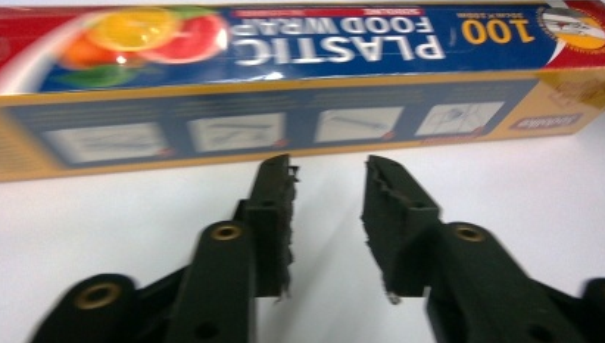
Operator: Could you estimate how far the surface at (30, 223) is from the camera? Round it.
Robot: 14 centimeters
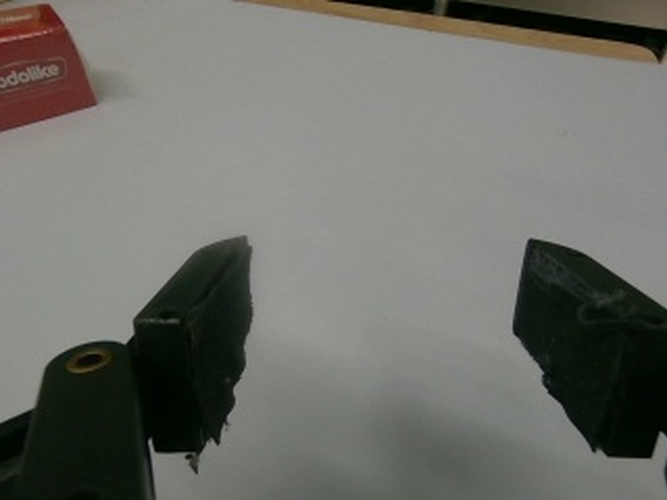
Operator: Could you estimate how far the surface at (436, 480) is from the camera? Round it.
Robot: 15 centimeters
